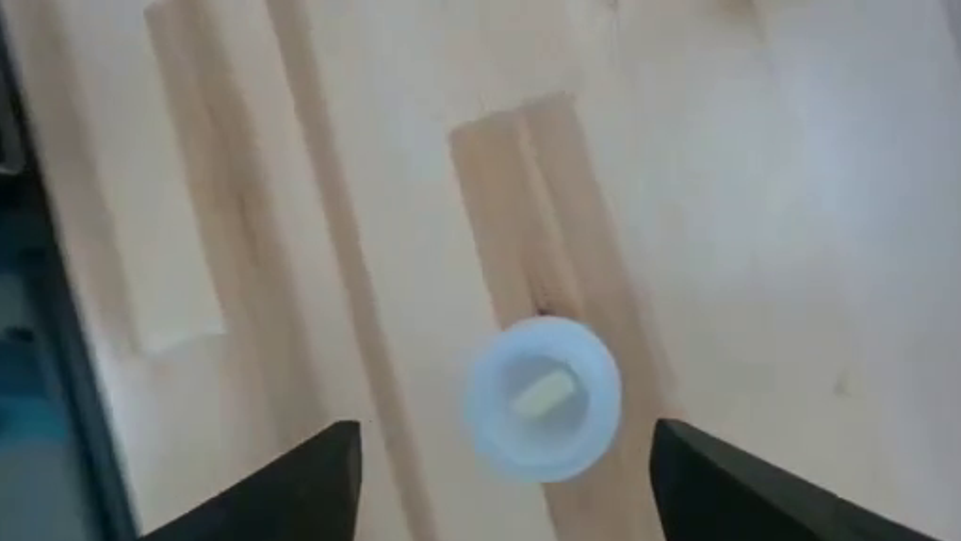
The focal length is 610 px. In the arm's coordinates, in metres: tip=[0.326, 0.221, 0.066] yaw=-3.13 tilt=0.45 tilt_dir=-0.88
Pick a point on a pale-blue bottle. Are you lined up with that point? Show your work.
Pale-blue bottle: pixel (543, 398)
Where the gripper would land: (524, 436)
Error right in the picture ≈ 0.004 m
Error up in the picture ≈ 0.008 m
Picture right, in the arm's axes = (cos(yaw), sin(yaw)) = (cos(-3.13), sin(-3.13)) = (-1.000, -0.012)
Picture up, in the arm's axes = (-sin(yaw), cos(yaw)) = (0.012, -1.000)
Move = error right × picture right + error up × picture up = 0.004 × (-1.000, -0.012) + 0.008 × (0.012, -1.000) = (-0.004, -0.008) m
Target = tip + move = (0.326, 0.221) + (-0.004, -0.008) = (0.322, 0.213) m
Length of the move = √((-0.004)² + (-0.008)²) = 0.009 m
Lined up (within 0.02 m)? 0.009 < 0.02, so yes
